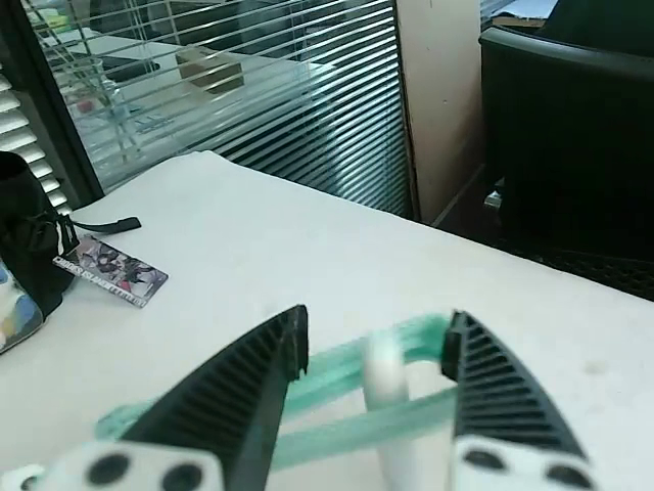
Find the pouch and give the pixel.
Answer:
(337, 371)

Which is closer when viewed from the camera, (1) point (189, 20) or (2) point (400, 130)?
(1) point (189, 20)

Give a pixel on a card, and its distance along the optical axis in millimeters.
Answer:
(110,274), 471 millimeters

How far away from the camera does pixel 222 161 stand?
27.15 inches

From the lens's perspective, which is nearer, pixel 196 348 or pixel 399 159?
pixel 196 348

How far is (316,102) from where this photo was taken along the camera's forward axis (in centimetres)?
93.8

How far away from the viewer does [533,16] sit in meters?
1.23

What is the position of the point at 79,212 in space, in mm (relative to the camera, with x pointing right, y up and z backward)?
(-333, 43, -600)

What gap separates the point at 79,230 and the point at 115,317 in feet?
0.57

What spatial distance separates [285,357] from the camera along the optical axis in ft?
0.37

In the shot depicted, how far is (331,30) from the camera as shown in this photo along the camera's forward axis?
902mm

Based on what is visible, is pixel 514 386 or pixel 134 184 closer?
pixel 514 386

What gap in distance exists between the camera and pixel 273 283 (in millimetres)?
474

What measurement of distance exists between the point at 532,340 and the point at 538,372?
0.04 meters

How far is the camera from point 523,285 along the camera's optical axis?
45.1 cm

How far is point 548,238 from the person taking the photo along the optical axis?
2.285 feet

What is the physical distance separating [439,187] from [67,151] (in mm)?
1014

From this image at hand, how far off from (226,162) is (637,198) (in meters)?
0.55

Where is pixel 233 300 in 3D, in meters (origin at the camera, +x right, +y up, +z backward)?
(-0.102, -0.054, -0.458)

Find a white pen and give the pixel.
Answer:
(387, 377)

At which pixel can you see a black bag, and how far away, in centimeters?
[26, 247], 44.1 centimeters
